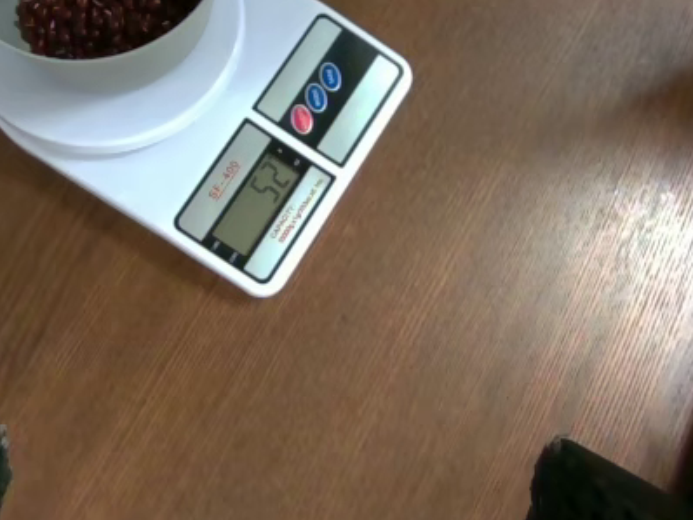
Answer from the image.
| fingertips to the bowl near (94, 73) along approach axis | 18.5 cm |
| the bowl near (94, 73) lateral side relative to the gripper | Left |
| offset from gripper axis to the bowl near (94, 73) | Left: 8.0 cm; up: 3.9 cm |
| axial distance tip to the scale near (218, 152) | 21.1 cm |
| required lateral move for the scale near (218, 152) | Left |
